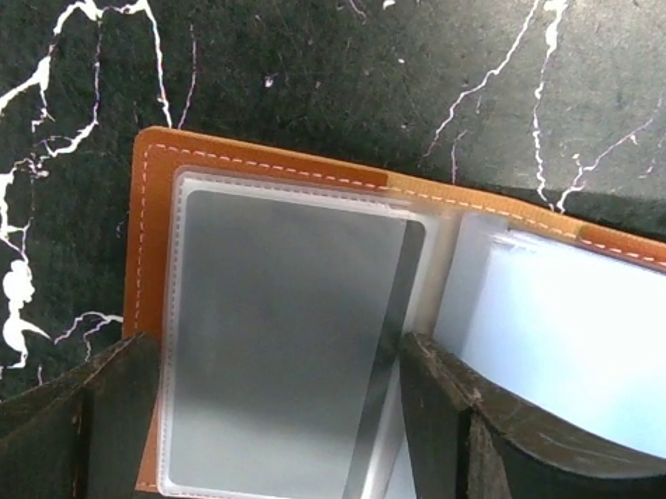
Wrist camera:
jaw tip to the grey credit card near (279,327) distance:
5 millimetres
